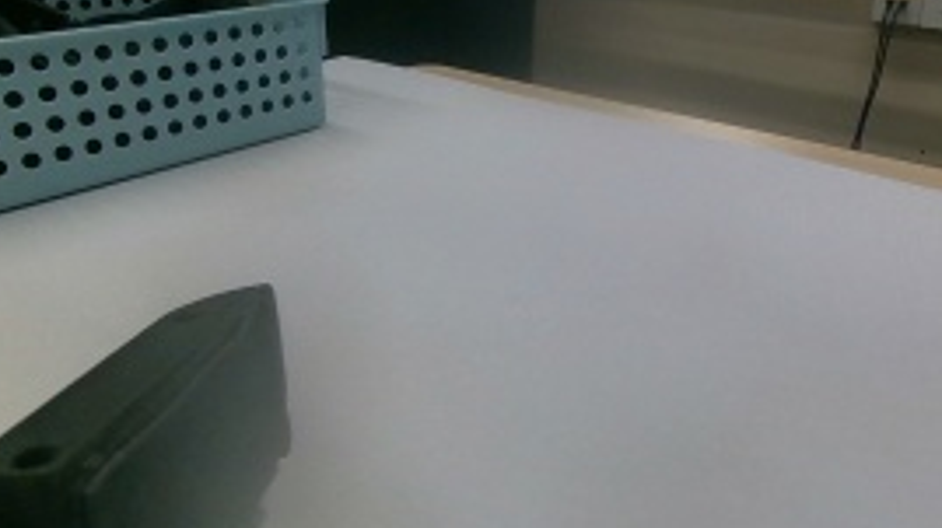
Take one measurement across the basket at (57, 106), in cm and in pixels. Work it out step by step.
True size ≈ 8.0 cm
Edge pixels: (66, 33), (89, 188)
Size in the image = √((89 - 66)² + (188 - 33)²) = 157 px
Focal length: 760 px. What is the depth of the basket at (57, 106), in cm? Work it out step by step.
Depth = focal length × true size / size in the image = 760 × 8.0 / 157 = 38.7 cm
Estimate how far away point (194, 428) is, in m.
0.068
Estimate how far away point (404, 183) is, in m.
0.426
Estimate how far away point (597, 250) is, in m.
0.354
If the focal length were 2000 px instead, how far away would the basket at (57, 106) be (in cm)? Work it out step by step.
Depth = focal length × true size / size in the image = 2000 × 8.0 / 157 = 101.9 cm
